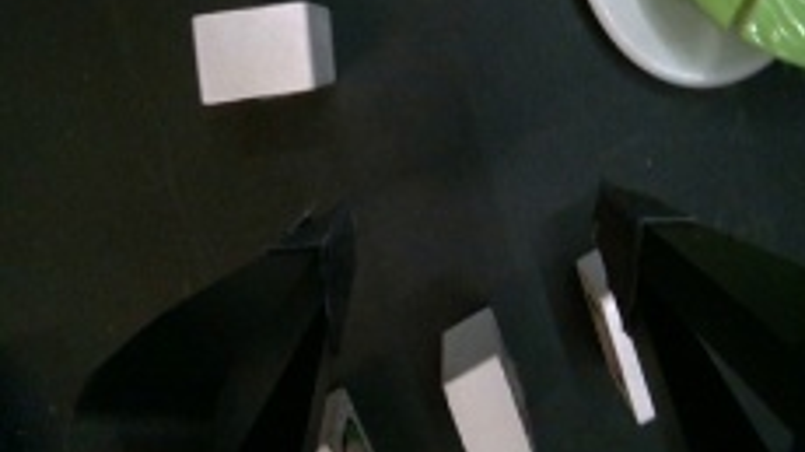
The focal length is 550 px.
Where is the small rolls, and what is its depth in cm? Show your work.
Position in the image: (488, 401)
Endpoints: (451, 418), (518, 395)
Apparent size = sqrt((518 - 451)^2 + (418 - 395)^2) = 71 px
Physical size ≈ 2.3 cm
Distance = focal length * physical size / apparent size = 550 * 2.3 / 71 = 17.8 cm
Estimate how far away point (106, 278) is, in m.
0.213
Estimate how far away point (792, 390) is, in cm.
7.6
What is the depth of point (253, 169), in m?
0.210
